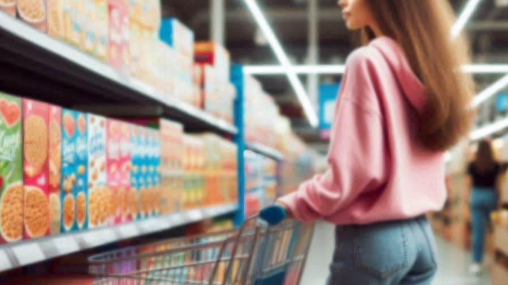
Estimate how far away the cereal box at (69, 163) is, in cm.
203.1
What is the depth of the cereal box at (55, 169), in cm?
193.8
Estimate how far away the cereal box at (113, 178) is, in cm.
239.3
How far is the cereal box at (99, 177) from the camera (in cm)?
224.9
